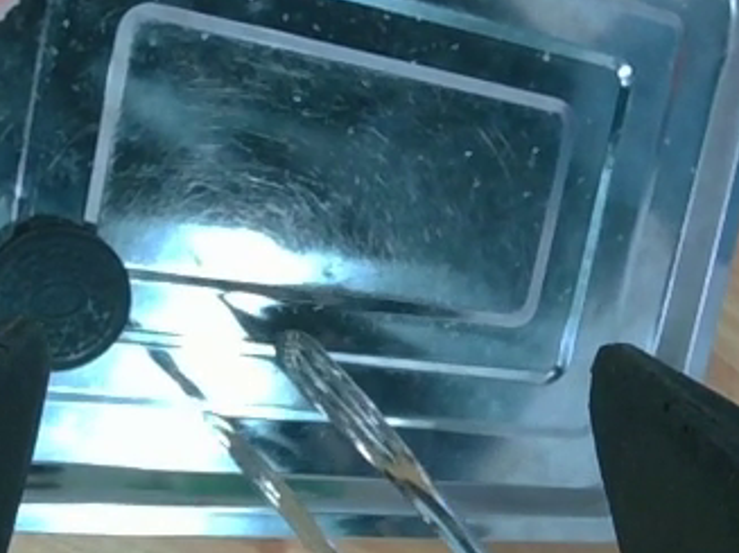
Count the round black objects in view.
There is one round black object in view.
Compare the depth of the surface at 376,416 and the surface at 12,34; which is closer to the camera?
It's the surface at 12,34.
Depth to the black disc @ 57,290, please. No need to be exact.
It's 12 inches away.
Could you figure out which of the steel tray @ 679,134 and the surface at 163,75 is farther away?
That would be the steel tray @ 679,134.
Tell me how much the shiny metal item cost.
The photo can't show what the shiny metal item cost.
How far away does the surface at 188,472 sit from the point where this was shot? No need to be exact.
Looks like 14 inches.
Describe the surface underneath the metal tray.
The tray is on a light brown surface that looks like wood.
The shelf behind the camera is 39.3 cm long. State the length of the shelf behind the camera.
39.3 cm
